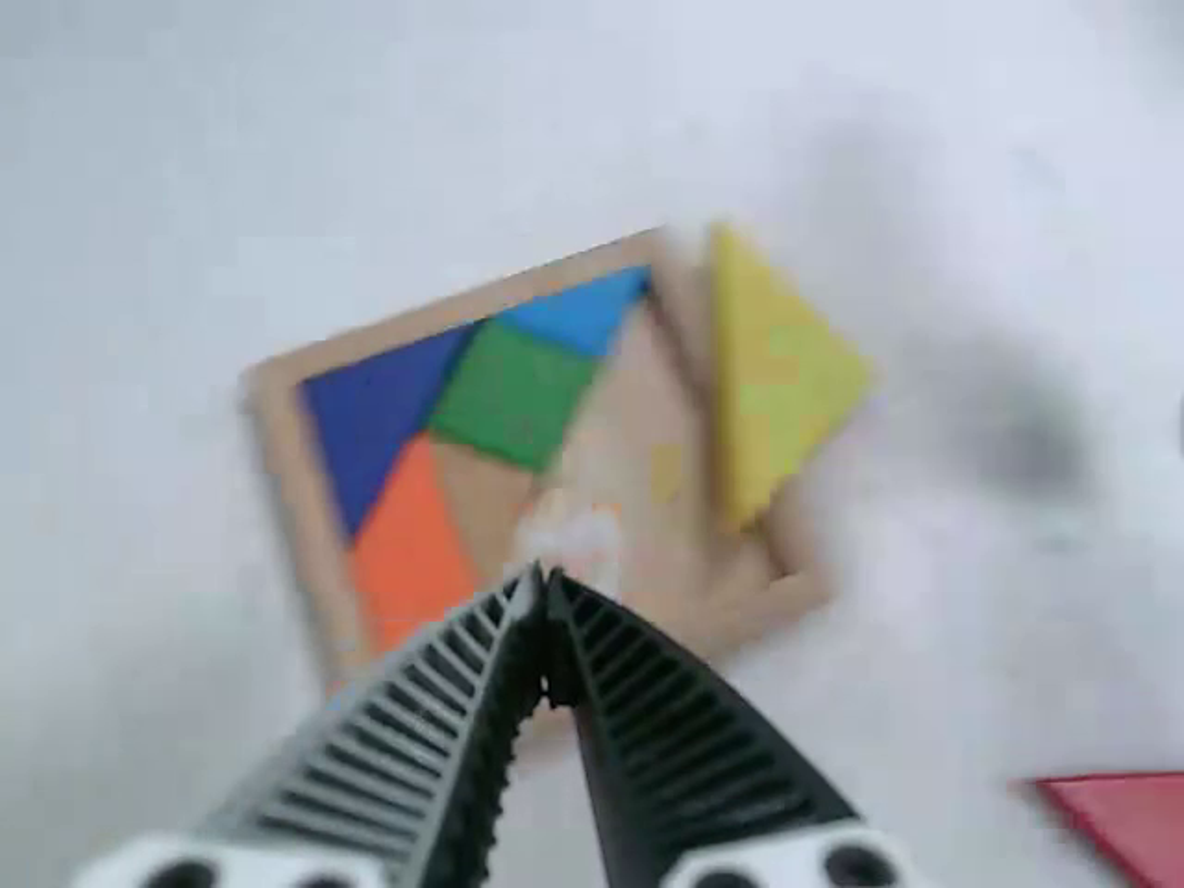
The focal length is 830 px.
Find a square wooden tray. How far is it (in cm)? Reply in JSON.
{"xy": [280, 465], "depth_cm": 21.8}
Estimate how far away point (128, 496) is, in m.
0.216
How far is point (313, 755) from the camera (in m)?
0.089
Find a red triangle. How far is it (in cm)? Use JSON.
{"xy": [1129, 822], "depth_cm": 21.0}
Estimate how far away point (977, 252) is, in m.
0.264
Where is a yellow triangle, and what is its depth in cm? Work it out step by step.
Pixel: (777, 370)
Opposite edges: (716, 375), (869, 371)
Size in pixels = √((869 - 716)² + (375 - 371)²) = 153 px
True size ≈ 4.6 cm
Depth = focal length · true size / size in pixels = 830 · 4.6 / 153 = 25.0 cm
